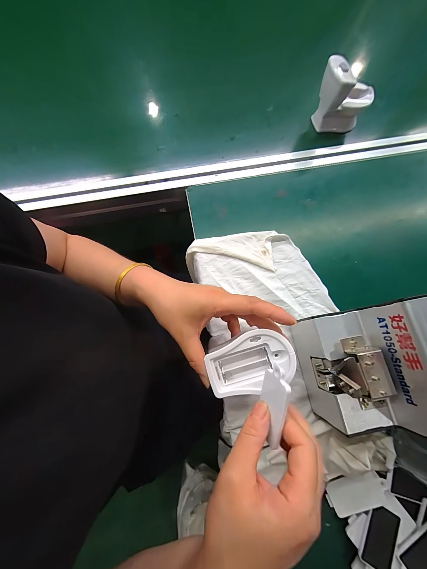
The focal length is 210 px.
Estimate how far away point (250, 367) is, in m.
0.208
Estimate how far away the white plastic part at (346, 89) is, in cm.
38.9
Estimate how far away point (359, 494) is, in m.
0.257
